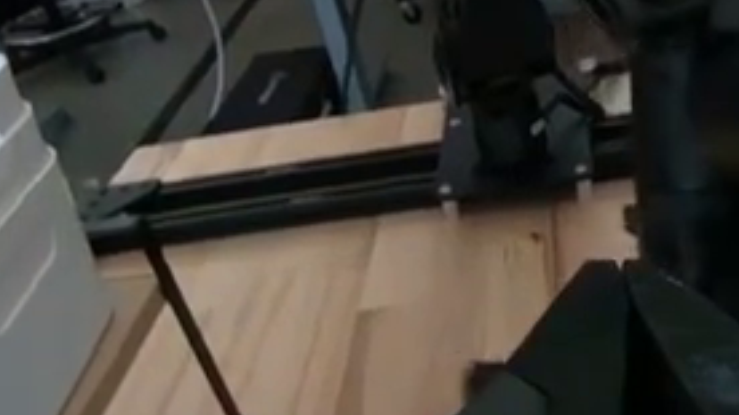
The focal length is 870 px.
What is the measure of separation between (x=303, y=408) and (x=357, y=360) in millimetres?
46

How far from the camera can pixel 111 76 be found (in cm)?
360.0

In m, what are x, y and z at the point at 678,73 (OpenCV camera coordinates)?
(0.093, -0.041, 0.250)

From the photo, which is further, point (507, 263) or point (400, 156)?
point (400, 156)

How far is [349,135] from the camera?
2.745 ft

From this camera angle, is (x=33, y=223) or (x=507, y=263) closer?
(x=33, y=223)

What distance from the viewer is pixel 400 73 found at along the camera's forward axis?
2923mm

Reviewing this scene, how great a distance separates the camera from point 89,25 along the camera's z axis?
372.9 centimetres

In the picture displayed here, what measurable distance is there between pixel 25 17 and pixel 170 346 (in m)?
3.558

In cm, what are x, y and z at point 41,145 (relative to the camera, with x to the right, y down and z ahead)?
(-13.2, -2.6, 39.3)

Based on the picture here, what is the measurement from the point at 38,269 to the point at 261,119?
2.090m

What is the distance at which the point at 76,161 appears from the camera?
3.012 meters

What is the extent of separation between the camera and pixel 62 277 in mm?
393

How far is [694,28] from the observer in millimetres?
239

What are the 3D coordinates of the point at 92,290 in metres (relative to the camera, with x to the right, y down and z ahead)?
(-0.118, 0.036, 0.417)

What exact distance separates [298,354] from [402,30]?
275.0cm

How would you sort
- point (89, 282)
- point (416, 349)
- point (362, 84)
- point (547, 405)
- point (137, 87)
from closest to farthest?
point (547, 405), point (89, 282), point (416, 349), point (362, 84), point (137, 87)

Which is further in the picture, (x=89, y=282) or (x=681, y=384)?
(x=89, y=282)

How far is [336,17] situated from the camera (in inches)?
100.61

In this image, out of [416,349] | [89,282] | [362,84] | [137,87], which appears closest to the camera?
[89,282]

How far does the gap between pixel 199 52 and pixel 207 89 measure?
405 millimetres

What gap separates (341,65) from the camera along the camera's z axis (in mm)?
2622

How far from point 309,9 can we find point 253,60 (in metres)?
0.667
